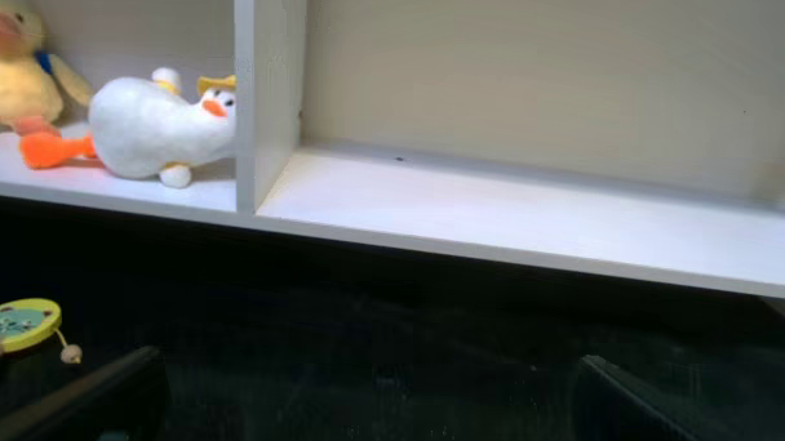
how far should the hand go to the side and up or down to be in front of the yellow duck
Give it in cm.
Left: 31.9 cm, up: 2.9 cm.
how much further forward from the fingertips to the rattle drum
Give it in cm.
14.9 cm.
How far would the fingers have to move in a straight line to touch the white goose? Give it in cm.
27.9 cm.
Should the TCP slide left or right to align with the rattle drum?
Left.
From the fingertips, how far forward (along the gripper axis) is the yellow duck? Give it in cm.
31.5 cm.
